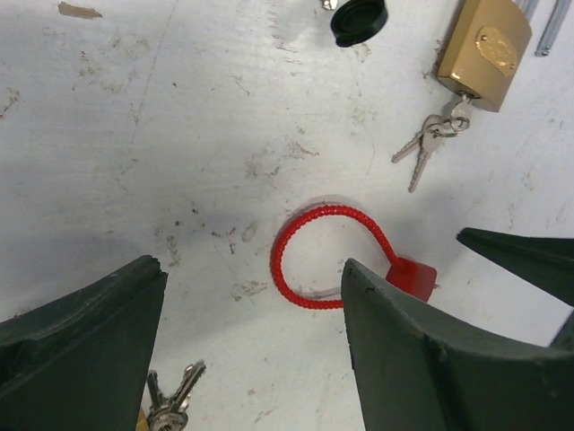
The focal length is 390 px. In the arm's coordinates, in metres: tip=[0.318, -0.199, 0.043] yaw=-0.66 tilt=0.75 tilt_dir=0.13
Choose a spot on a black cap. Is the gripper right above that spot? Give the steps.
Black cap: pixel (358, 20)
Going straight down, the gripper lands at: (208, 232)
Offset right in the picture ≈ 0.058 m
Offset up in the picture ≈ 0.089 m
Picture right, in the arm's axes = (cos(yaw), sin(yaw)) = (cos(-0.66), sin(-0.66)) = (0.790, -0.613)
Picture up, in the arm's axes = (-sin(yaw), cos(yaw)) = (0.613, 0.790)
Move = offset right × picture right + offset up × picture up = 0.058 × (0.790, -0.613) + 0.089 × (0.613, 0.790) = (0.100, 0.035) m
Target = tip + move = (0.318, -0.199) + (0.100, 0.035) = (0.418, -0.164) m
Length of the move = √(0.100² + 0.035²) = 0.106 m
Lined up (within 0.02 m)? 0.106 ≥ 0.02, so no
